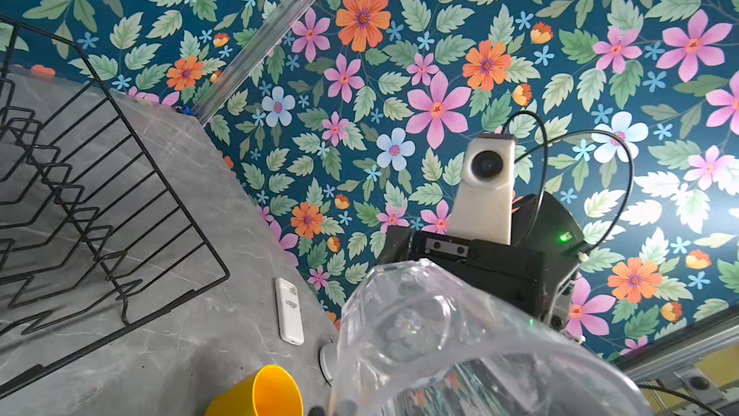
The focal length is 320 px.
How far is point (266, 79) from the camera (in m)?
0.777
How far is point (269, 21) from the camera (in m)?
0.722
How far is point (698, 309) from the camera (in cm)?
62.0
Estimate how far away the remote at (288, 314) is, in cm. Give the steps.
Physical size: about 13.0 cm
Edges: (285, 280), (292, 344)
Size in the image = sqrt((292 - 285)^2 + (344 - 280)^2) = 64 px
Distance from the camera = focal length * physical size / size in the image = 320 * 13.0 / 64 = 65.0 cm
